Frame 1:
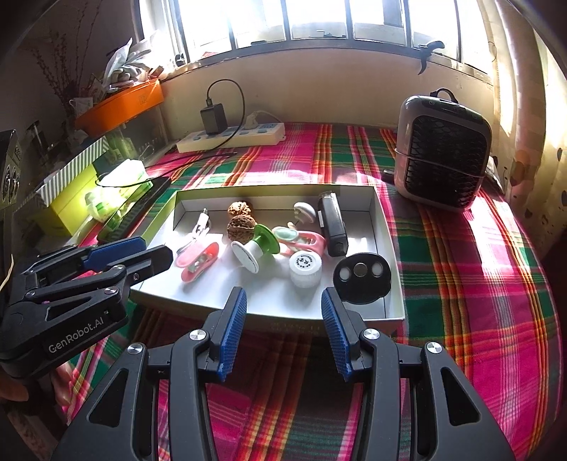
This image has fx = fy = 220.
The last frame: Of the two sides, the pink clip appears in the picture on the left.
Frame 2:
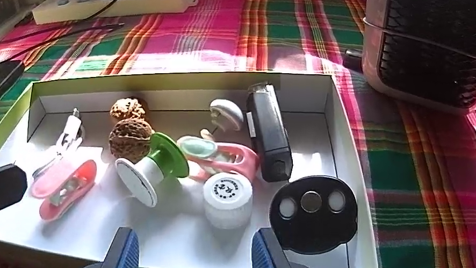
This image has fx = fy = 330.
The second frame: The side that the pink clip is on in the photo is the left.
